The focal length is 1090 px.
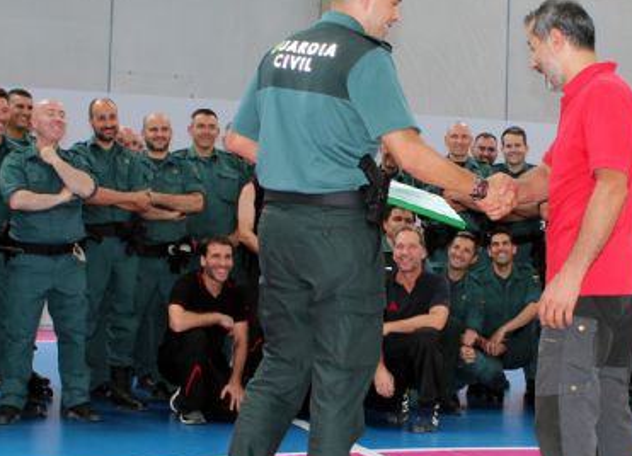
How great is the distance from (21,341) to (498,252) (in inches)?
142

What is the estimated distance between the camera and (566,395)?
12.1 ft

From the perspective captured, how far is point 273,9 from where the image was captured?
14.0m

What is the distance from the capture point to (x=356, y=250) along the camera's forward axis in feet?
12.5

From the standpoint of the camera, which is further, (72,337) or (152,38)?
(152,38)

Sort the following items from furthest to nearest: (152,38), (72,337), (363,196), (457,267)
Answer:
(152,38) > (457,267) > (72,337) > (363,196)

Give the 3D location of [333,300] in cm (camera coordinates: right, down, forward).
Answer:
(6, 25, 381)

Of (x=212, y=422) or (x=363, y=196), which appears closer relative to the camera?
(x=363, y=196)

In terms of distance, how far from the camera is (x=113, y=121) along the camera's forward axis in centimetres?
775

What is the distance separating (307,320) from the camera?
12.8 ft

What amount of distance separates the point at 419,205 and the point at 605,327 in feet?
2.64

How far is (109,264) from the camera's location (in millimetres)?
7764

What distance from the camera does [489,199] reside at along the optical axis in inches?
158

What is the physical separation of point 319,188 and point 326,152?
5.0 inches

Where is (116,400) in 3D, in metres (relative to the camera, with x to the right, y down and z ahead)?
(-1.38, 1.19, 7.60)

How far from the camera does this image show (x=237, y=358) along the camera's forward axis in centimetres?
720

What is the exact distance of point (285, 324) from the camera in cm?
391

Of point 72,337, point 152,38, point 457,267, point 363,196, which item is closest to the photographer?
point 363,196

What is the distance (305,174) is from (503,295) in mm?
4924

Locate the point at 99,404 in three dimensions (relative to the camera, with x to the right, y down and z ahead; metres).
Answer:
(-1.52, 1.24, 7.75)

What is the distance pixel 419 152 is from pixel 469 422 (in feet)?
13.8

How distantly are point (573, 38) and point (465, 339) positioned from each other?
4.50 metres
